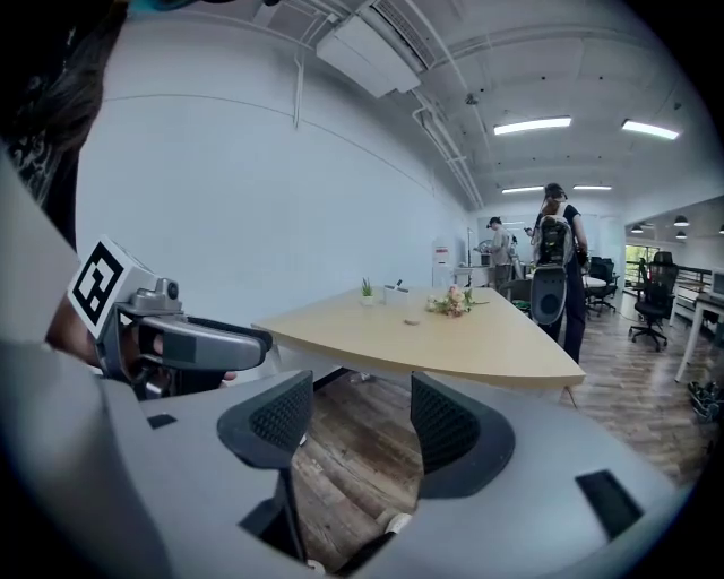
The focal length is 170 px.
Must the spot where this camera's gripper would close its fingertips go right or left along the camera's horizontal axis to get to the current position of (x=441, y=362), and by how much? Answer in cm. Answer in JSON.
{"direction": "right", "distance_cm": 17.5}

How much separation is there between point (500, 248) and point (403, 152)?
2417 millimetres

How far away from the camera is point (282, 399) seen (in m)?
0.07

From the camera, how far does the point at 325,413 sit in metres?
1.02

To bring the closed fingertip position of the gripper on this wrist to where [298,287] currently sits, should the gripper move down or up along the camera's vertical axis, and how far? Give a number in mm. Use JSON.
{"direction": "up", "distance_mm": 58}

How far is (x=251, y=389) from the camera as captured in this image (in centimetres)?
6.8

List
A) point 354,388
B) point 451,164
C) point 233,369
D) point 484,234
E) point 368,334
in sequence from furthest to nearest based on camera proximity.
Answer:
point 484,234
point 451,164
point 354,388
point 368,334
point 233,369

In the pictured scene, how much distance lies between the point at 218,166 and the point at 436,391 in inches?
50.62

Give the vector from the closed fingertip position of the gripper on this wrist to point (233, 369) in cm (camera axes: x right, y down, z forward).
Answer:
(-9.2, 1.0, 0.2)

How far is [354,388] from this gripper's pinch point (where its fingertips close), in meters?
1.39

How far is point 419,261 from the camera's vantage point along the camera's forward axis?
7.995 feet

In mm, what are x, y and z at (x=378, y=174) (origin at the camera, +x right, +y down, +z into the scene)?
(199, -1265, 1688)

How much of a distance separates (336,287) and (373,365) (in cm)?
102.6

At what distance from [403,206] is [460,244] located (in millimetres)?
3334

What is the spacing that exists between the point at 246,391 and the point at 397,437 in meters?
1.13

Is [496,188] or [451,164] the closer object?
[451,164]

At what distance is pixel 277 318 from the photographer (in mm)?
709

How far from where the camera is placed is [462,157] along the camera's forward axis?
2.37 m

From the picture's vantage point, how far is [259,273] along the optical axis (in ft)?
3.07

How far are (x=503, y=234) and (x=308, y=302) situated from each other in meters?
3.52

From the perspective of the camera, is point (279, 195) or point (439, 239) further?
point (439, 239)

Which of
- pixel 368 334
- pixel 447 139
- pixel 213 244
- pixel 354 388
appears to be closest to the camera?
pixel 368 334

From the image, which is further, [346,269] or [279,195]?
[346,269]

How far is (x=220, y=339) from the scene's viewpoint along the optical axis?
4.25 inches

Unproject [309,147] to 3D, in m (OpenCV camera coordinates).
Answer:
(-0.397, -1.099, 1.079)

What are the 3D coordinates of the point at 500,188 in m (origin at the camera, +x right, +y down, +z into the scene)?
(4.164, -2.983, 3.793)

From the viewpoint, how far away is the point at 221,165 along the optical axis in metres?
0.69
